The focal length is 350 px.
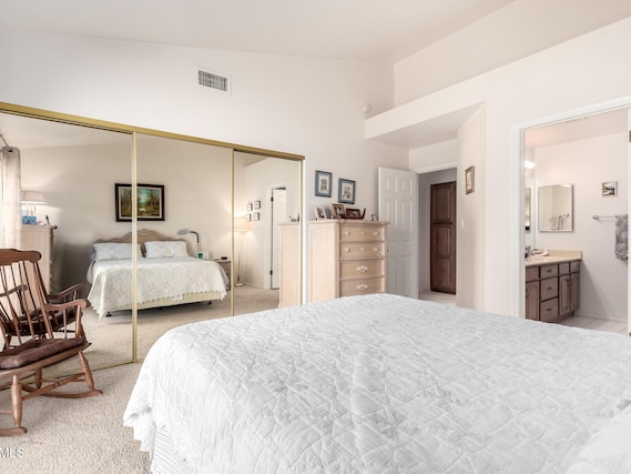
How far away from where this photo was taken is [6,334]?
7.71 feet

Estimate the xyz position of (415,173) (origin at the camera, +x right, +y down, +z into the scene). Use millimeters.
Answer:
(1466, -933, 5299)

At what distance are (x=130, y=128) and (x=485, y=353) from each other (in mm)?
3045

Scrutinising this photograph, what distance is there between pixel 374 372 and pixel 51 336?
225cm

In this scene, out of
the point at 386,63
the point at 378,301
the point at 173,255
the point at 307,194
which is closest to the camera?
the point at 378,301

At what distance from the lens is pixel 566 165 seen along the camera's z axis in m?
5.07

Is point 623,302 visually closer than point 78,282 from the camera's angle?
No

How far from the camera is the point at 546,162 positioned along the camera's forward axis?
5282mm

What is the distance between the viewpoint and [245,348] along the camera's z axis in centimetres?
126

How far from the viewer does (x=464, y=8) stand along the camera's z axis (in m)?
3.72

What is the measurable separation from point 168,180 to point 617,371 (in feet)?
10.4

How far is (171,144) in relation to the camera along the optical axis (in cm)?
317

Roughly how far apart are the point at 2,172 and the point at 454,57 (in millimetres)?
4685

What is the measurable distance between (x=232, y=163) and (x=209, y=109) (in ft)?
1.82

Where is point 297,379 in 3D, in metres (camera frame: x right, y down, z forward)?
(-0.05, 0.41, 1.02)

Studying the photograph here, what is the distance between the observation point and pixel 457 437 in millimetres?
756

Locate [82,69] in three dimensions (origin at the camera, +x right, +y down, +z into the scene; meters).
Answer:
(-1.84, -1.32, 2.72)

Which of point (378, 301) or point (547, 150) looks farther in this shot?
point (547, 150)

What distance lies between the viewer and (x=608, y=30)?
2.77 m

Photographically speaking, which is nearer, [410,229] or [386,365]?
[386,365]

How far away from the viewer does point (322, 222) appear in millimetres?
3991

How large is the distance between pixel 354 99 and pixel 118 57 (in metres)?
2.77

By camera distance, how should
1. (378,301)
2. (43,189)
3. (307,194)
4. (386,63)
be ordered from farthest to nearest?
(386,63) > (307,194) > (43,189) > (378,301)
